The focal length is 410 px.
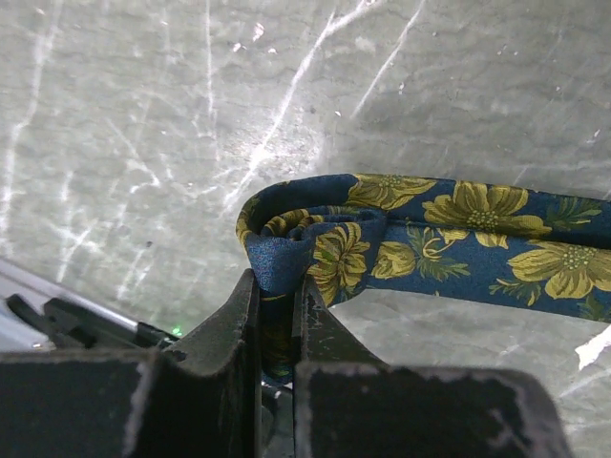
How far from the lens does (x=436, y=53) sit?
0.535 feet

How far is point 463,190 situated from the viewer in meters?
0.173

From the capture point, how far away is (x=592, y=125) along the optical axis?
0.512 ft

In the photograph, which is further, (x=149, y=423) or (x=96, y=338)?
(x=96, y=338)

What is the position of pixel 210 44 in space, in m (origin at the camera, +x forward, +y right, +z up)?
(0.192, -0.044, 0.086)

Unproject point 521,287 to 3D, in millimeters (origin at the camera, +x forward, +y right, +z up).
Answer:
(173, 91, -25)

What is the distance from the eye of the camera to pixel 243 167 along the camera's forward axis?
215mm

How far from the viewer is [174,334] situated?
0.969 feet

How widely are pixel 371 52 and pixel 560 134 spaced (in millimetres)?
81

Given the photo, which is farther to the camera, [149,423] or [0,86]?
[0,86]

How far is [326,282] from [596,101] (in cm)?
12.1

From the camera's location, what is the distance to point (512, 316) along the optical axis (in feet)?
0.660

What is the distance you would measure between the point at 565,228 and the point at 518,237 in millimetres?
18

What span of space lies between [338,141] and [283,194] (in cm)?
4.1

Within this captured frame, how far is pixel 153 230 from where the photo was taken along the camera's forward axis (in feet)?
0.843

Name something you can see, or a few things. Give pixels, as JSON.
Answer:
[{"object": "small started roll", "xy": [304, 233]}]

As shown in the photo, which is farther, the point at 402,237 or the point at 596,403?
the point at 596,403

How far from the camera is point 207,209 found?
9.25 inches
